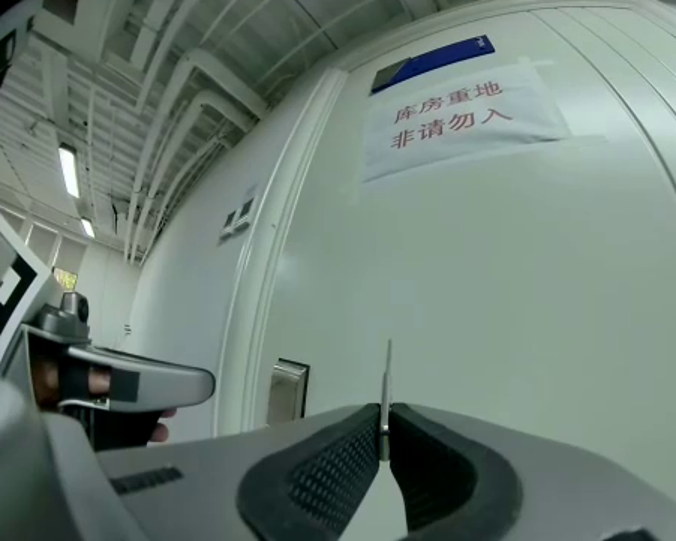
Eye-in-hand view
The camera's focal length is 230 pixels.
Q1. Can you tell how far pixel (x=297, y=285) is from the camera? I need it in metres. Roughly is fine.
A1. about 0.37 metres

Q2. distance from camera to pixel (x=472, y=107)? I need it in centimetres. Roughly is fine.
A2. about 27 centimetres

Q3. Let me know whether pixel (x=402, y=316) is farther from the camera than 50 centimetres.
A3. no

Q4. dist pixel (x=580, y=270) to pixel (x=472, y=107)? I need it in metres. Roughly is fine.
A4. about 0.29 metres

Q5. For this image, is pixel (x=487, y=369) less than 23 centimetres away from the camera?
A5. yes

